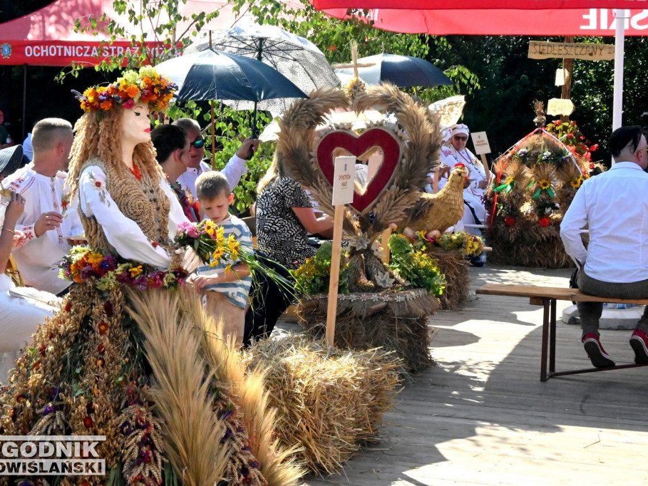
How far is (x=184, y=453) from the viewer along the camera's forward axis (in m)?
3.06

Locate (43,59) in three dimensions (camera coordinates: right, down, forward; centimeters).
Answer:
(-308, -202, 951)

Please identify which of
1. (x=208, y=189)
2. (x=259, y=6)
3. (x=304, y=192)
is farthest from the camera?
(x=259, y=6)

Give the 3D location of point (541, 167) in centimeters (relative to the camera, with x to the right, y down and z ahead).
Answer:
(240, -84, 958)

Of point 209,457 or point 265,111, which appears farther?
point 265,111

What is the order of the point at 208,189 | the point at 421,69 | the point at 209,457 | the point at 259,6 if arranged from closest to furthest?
the point at 209,457, the point at 208,189, the point at 259,6, the point at 421,69

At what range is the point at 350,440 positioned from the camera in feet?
13.0

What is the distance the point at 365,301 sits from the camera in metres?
5.14

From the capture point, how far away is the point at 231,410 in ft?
10.7

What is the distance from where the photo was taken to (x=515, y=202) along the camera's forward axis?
980cm

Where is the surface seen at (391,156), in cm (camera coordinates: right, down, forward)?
(41, -52, 525)

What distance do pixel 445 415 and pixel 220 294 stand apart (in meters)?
1.40

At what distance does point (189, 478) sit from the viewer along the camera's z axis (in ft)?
9.97

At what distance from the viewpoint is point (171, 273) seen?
3.38 m

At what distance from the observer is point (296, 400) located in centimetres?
376

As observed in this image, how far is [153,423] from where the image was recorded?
308cm

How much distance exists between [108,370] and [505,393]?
2738mm

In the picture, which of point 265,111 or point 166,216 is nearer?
point 166,216

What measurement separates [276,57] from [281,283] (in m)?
2.76

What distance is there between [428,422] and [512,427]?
0.43 meters

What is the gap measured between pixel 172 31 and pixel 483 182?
4702 mm

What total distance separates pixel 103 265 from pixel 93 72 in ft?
40.2

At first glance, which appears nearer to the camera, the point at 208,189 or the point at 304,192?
the point at 208,189
